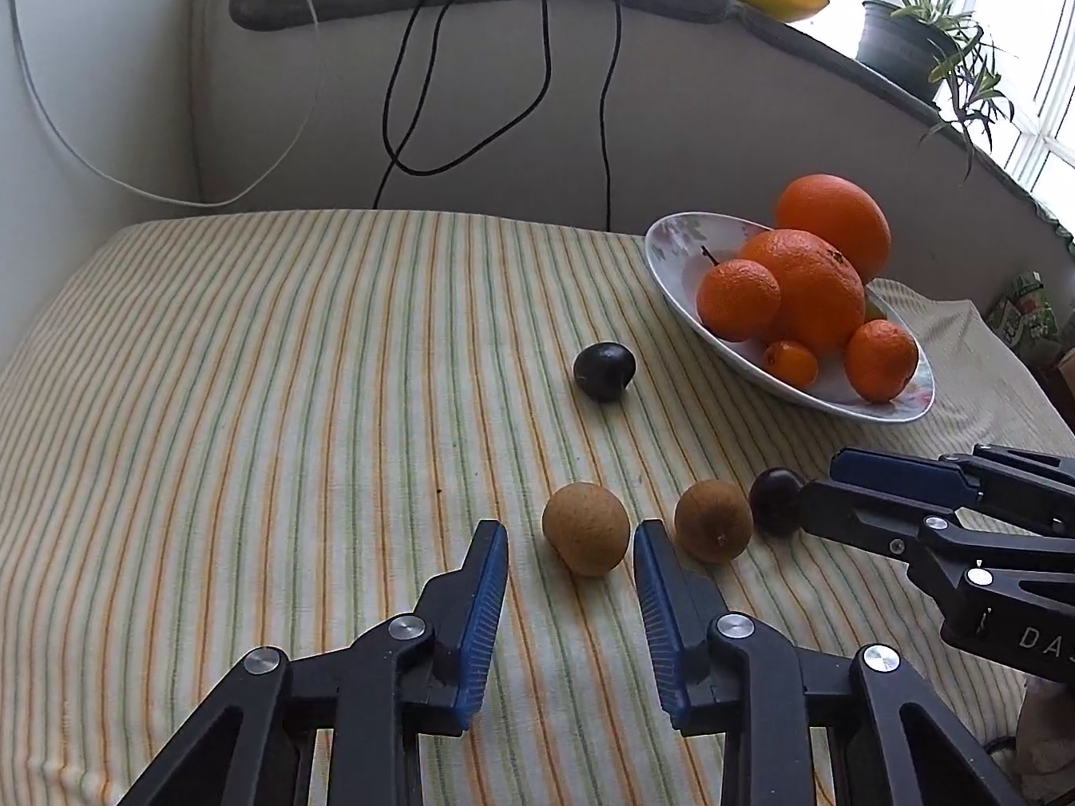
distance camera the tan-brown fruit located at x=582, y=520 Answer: 0.134 m
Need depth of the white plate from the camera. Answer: 0.253 m
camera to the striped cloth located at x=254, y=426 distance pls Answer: 0.149 m
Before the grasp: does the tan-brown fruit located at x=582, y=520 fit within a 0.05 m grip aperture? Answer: Yes
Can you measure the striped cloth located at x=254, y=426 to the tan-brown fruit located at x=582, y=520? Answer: 0.120 m
